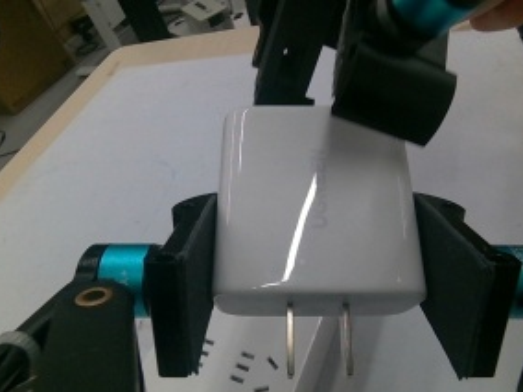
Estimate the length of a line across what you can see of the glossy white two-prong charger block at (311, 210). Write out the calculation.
Actual span ≈ 4.1 cm
Edges: (218, 210), (413, 210)
Span in the image = 413 - 218 = 195 px
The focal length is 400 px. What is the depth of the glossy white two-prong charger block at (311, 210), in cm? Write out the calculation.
Depth = focal length * actual span / span in the image = 400 * 4.1 / 195 = 8.4 cm
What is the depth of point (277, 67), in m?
0.161
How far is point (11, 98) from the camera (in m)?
2.231
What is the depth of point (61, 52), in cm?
246.2
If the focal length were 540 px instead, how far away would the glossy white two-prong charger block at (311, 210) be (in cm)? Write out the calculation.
Depth = focal length * actual span / span in the image = 540 * 4.1 / 195 = 11.4 cm
